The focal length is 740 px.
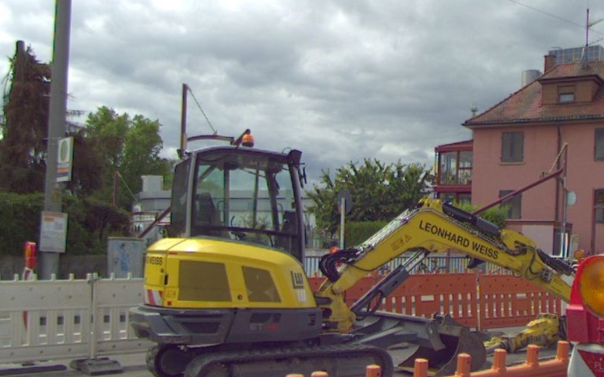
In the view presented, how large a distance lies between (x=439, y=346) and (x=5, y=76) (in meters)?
14.8

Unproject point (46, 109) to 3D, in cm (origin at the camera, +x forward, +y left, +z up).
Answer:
(1675, 559, 164)

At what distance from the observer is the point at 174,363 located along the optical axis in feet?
26.6

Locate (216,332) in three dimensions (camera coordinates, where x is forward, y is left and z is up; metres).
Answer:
(7.01, 0.80, -1.32)

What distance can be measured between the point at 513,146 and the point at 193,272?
32.6 metres

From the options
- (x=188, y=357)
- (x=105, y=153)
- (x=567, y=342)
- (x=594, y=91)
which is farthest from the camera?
(x=594, y=91)

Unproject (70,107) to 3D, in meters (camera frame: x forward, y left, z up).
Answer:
(19.98, 6.06, 1.99)

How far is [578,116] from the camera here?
3560 cm

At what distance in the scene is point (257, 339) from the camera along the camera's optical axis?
757 centimetres

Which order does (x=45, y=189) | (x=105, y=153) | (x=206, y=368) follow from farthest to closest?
(x=105, y=153)
(x=45, y=189)
(x=206, y=368)

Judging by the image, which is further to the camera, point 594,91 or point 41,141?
point 594,91

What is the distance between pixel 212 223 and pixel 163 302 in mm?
983

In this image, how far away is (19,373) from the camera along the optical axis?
27.7 ft

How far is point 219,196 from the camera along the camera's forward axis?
8.67 m

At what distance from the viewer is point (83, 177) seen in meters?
20.2

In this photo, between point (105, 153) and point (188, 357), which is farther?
point (105, 153)

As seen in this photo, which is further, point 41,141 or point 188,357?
point 41,141

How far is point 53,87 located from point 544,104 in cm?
2665

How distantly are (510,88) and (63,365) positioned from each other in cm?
3445

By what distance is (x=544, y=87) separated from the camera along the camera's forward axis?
1481 inches

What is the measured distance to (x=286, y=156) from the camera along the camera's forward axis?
8.00 meters

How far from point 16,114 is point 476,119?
25.3m

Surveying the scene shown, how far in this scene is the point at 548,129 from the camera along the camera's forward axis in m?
36.4
